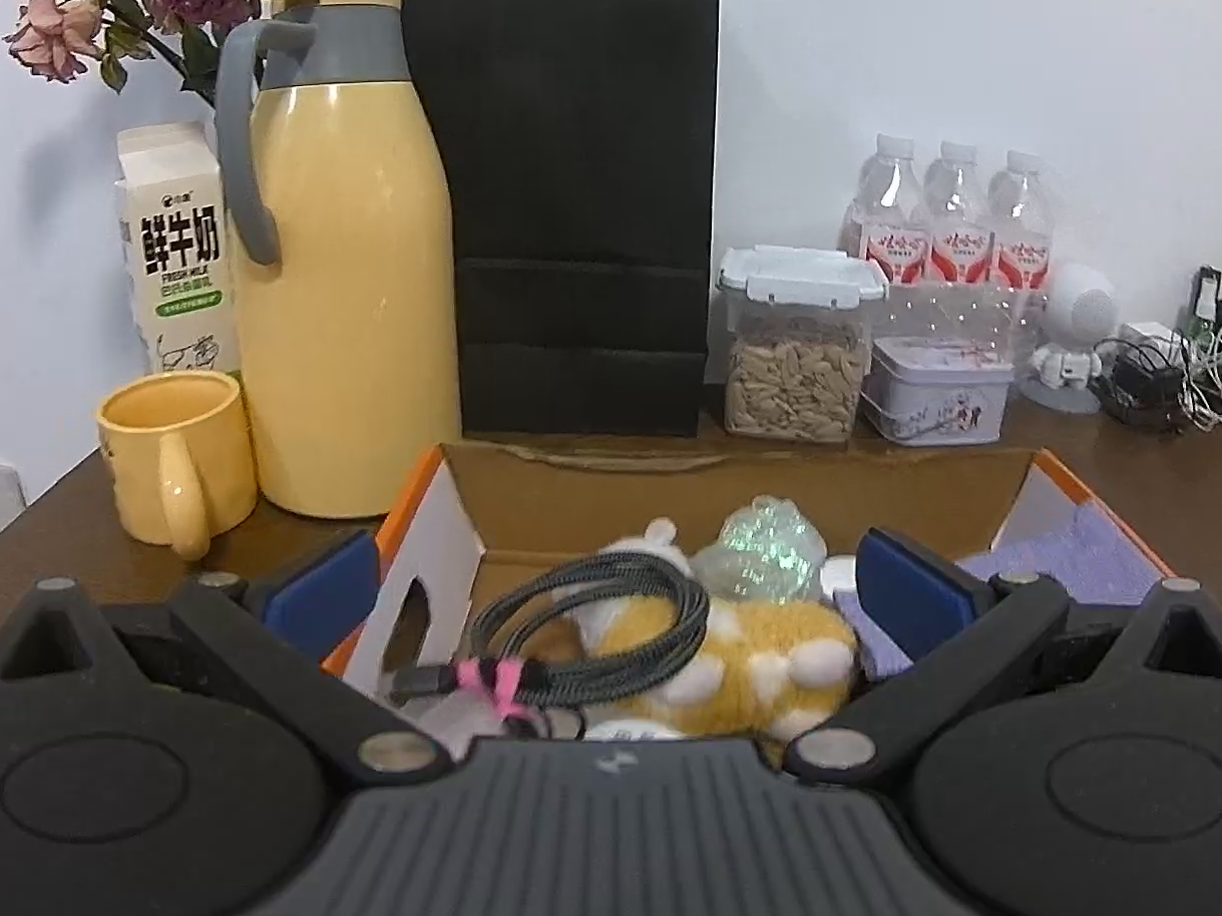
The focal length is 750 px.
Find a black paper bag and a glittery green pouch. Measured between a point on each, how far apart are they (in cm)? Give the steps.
Black paper bag: pixel (575, 201), depth ≈ 51.3 cm
Glittery green pouch: pixel (766, 547), depth ≈ 31.4 cm
Difference across the image ≈ 21.0 cm
Depth difference = 51.3 - 31.4 = 19.9 cm
Total distance = sqrt(difference across the image^2 + depth difference^2) = sqrt(21.0^2 + 19.9^2) = 28.9 cm
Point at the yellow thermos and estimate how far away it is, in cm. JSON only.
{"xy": [345, 282], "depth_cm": 38.4}
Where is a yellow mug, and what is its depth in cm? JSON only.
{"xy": [174, 452], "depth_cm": 34.2}
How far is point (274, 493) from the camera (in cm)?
42.1
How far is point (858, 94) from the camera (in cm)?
59.2
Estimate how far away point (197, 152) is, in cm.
46.3
